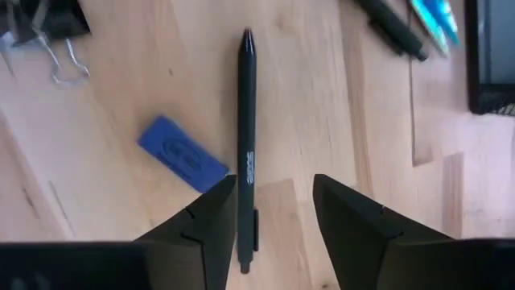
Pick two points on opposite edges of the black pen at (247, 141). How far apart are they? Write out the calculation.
Real span ≈ 15.0 cm
Endpoints: (247, 28), (247, 271)
Span in pixels = 271 - 28 = 243 px
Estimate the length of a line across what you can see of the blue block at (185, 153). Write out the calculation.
Real span ≈ 2.0 cm
Endpoints: (171, 170), (195, 142)
Span in pixels = √((195 - 171)² + (170 - 142)²) = 37 px
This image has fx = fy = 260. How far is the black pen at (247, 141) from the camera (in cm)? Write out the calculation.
Depth = focal length × real span / span in pixels = 260 × 15.0 / 243 = 16.0 cm
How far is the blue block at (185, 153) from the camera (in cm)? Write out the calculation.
Depth = focal length × real span / span in pixels = 260 × 2.0 / 37 = 14.1 cm
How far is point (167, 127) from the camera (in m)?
0.135
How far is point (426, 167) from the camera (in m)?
0.186
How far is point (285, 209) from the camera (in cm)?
17.0
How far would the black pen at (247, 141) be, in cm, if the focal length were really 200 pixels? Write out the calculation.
Depth = focal length × real span / span in pixels = 200 × 15.0 / 243 = 12.3 cm
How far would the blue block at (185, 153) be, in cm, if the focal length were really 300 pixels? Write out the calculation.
Depth = focal length × real span / span in pixels = 300 × 2.0 / 37 = 16.2 cm
